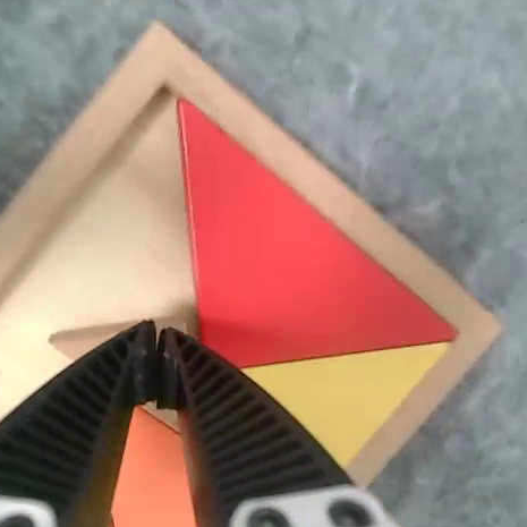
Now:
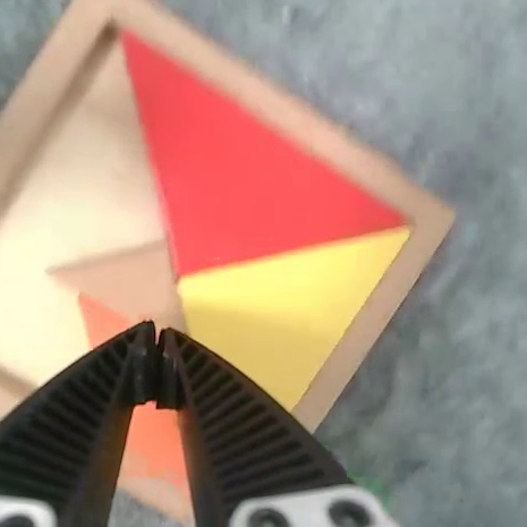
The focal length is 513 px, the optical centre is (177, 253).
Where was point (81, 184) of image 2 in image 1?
[112, 252]
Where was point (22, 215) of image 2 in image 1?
[44, 280]
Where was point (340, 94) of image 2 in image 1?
[397, 185]
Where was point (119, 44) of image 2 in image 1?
[172, 107]
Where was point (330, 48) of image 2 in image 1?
[393, 136]
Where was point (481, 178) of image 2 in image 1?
out of view
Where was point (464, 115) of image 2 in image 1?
[519, 219]
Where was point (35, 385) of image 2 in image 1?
hidden
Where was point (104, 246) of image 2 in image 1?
[130, 320]
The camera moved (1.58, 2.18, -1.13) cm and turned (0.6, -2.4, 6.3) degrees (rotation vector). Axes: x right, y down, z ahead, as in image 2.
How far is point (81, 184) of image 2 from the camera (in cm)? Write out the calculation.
In image 1: (112, 252)
Lens distortion: small
With the camera's turn undone = (112, 252) rotated by (-0.6, 2.4, -6.3) degrees = (134, 263)
Disparity in y = 263 - 184 = 79 px
Pixels from centre = 263 - 253 = 10 px
Depth = (focal length * move down - pixels from centre * move ahead) / disparity = (513 * 2.18 - 10 * (-1.13)) / 79 = (1118.34 - (-11.3)) / 79 = 1129.64 / 79 = 14.3 cm
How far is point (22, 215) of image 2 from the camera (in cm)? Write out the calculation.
In image 1: (44, 280)
Lens distortion: small
With the camera's turn undone = (44, 280) rotated by (-0.6, 2.4, -6.3) degrees = (71, 298)
Disparity in y = 298 - 215 = 83 px
Pixels from centre = 298 - 253 = 45 px
Depth = (focal length * move down - pixels from centre * move ahead) / disparity = (513 * 2.18 - 45 * (-1.13)) / 83 = (1118.34 - (-50.85)) / 83 = 1169.19 / 83 = 14.1 cm
